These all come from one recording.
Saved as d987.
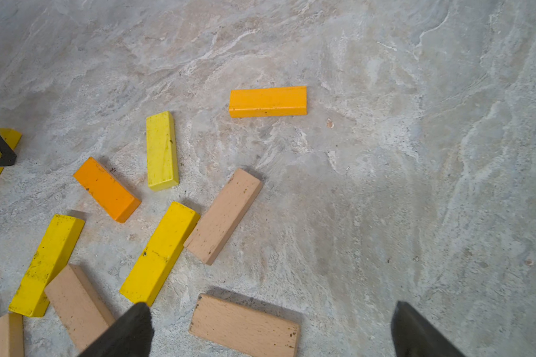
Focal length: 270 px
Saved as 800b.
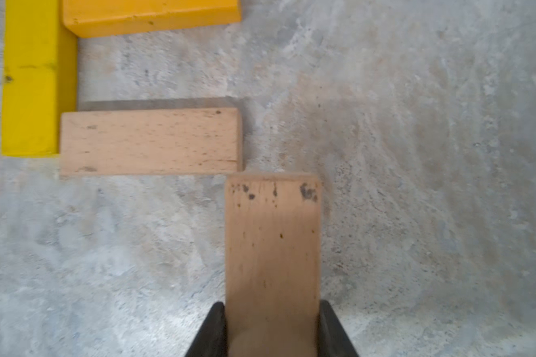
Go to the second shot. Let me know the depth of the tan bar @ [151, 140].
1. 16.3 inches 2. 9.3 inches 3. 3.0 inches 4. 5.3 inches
4. 5.3 inches
